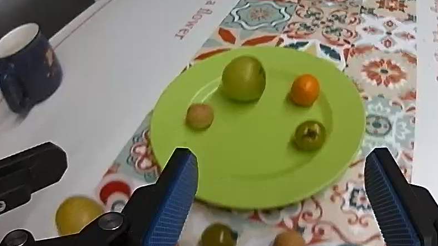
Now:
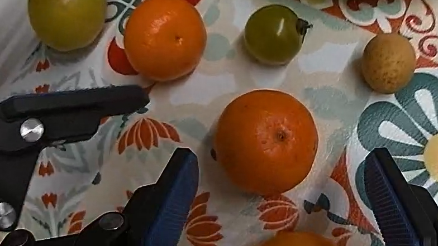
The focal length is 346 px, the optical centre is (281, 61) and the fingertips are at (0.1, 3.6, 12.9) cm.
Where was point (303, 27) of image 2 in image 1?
[235, 235]
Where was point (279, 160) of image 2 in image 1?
out of view
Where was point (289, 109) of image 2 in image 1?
out of view
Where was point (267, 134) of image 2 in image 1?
out of view
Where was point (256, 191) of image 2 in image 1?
out of view
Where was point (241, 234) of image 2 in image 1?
out of view
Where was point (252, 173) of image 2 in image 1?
out of view
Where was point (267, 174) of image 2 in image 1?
out of view
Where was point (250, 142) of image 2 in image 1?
out of view
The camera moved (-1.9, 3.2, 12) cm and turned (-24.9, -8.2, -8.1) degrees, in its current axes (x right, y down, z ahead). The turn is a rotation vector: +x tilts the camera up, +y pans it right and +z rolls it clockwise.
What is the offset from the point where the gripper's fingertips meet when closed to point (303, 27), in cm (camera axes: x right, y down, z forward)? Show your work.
Same point in image 1: (235, 235)
Lens distortion: too large to triangulate
Depth ≈ 15.6 cm
Right of the camera = (x − centre x) × depth / focal length = (303 − 281) × 15.6 / 346 = 1.0 cm
Down from the camera = (y − centre y) × depth / focal length = (27 − 61) × 15.6 / 346 = -1.5 cm
Offset = (right, down, depth) − fingertips = (1.0, -1.5, 15.6) − (0.1, 3.6, 12.9) = (0.9, -5.1, 2.7) cm
Between the fingers? no
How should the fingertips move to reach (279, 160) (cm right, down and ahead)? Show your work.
Same point in image 1: out of view, so can't triangulate
Depth ≈ 12.1 cm
Right of the camera = (x − centre x) × depth / focal length = (279 − 281) × 12.1 / 346 = -0.1 cm
Down from the camera = (y − centre y) × depth / focal length = (160 − 61) × 12.1 / 346 = 3.5 cm
Offset = (right, down, depth) − fingertips = (-0.1, 3.5, 12.1) − (0.1, 3.6, 12.9) = (-0.2, -0.1, -0.8) cm
Between the fingers? yes
